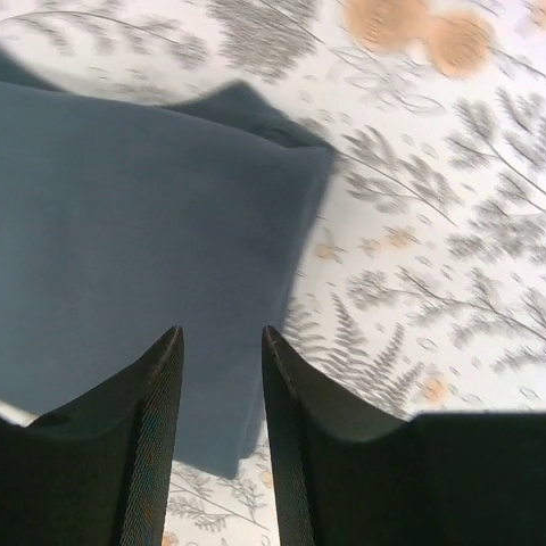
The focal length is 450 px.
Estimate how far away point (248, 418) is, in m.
0.27
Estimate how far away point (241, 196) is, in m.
0.23
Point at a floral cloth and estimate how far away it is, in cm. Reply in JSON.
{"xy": [441, 295], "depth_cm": 25.5}
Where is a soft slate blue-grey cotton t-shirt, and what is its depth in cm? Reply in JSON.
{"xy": [57, 226], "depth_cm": 25.0}
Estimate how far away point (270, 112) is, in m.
0.24
